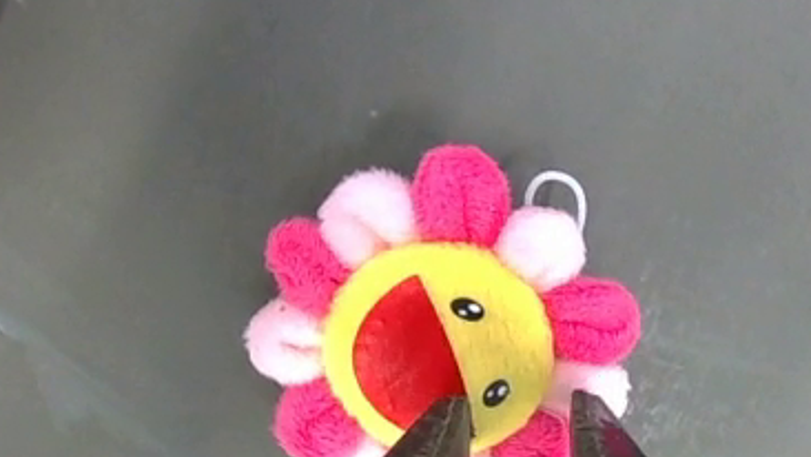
Aligning the TCP with the pink flower plush seen at (450,331) requires a shift to the left.
The estimated depth of the pink flower plush seen at (450,331) from the camera is 0.14m.
